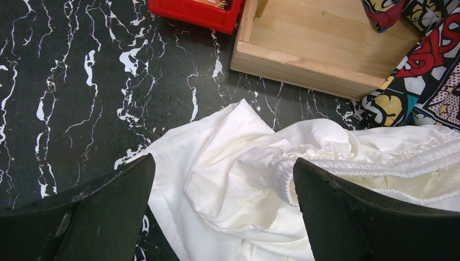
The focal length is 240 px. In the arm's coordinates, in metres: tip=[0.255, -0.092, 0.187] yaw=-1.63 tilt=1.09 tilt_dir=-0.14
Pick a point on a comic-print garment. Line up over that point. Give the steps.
Comic-print garment: at (416, 99)
Going straight down, the gripper lands at: (206, 170)
Error right in the image ≈ 0.285 m
Error up in the image ≈ 0.098 m
Image right, in the arm's axes = (cos(yaw), sin(yaw)) = (cos(-1.63), sin(-1.63)) = (-0.059, -0.998)
Image up, in the arm's axes = (-sin(yaw), cos(yaw)) = (0.998, -0.059)
Move = error right × image right + error up × image up = 0.285 × (-0.059, -0.998) + 0.098 × (0.998, -0.059) = (0.081, -0.290) m
Goal = tip + move = (0.255, -0.092) + (0.081, -0.290) = (0.336, -0.382) m
Length of the move = √(0.081² + (-0.290)²) = 0.301 m
Lined up before moving (within 0.02 m)? 0.301 ≥ 0.02, so no
